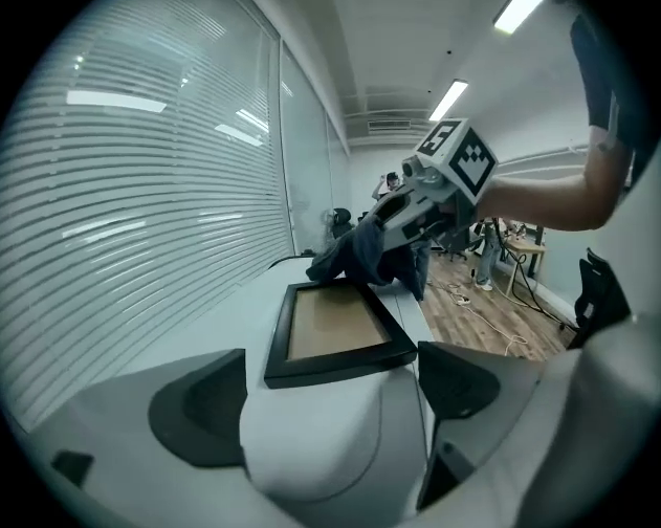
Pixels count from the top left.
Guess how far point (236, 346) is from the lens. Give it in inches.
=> 5.4 in.
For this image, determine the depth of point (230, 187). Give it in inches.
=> 17.6 in.
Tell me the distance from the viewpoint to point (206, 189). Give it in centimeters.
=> 36.1 cm.
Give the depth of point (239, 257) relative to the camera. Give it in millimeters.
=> 489 mm.
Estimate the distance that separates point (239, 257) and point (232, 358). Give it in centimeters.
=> 49.2 cm.
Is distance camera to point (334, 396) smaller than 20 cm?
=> Yes.
